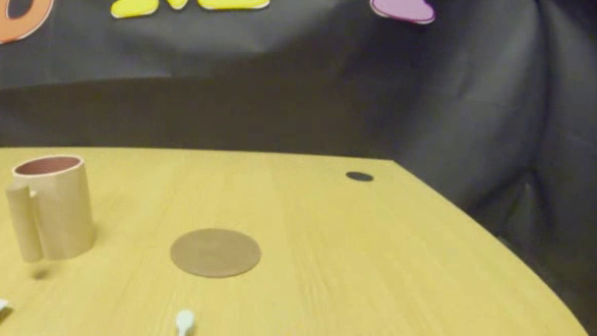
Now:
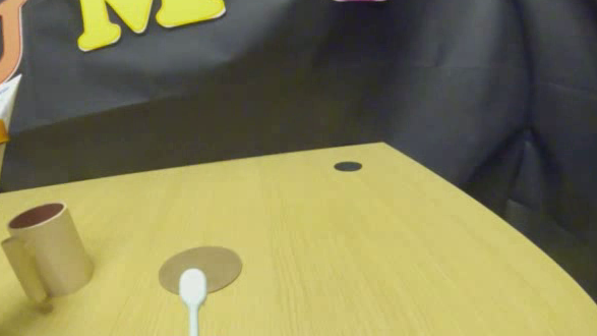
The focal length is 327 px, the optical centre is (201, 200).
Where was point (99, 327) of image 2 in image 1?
[102, 298]
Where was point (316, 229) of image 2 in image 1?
[333, 228]
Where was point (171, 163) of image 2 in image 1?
[179, 145]
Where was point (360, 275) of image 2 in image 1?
[379, 276]
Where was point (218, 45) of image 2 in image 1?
[254, 35]
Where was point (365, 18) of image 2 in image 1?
[402, 38]
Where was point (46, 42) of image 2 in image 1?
[78, 2]
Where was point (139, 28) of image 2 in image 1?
[178, 4]
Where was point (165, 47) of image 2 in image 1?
[200, 27]
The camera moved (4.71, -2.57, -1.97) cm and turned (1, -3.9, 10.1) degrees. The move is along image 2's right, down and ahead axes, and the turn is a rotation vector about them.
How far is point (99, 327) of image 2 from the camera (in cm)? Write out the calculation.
Match in image 1: (102, 298)
Lens distortion: too large to triangulate
Depth: about 26.4 cm
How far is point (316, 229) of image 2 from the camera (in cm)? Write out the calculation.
Match in image 1: (333, 228)
Lens distortion: too large to triangulate
Depth: about 36.8 cm
